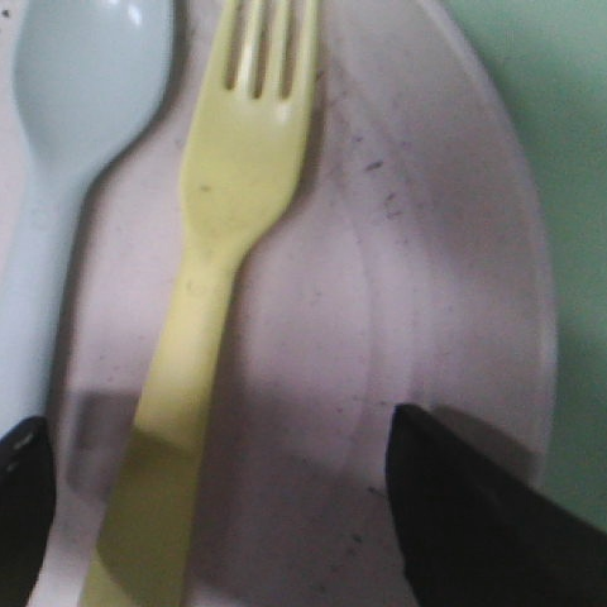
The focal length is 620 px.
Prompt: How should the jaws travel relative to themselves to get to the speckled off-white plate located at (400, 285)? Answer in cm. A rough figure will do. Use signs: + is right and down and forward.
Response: (3, -3, 2)

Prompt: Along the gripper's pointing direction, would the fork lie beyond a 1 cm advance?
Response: yes

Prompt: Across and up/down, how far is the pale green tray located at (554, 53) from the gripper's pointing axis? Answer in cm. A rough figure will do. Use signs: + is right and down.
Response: (7, -7)

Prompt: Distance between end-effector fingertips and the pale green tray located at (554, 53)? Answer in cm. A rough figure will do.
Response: 11

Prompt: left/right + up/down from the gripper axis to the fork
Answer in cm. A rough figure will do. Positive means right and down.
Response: (0, -5)

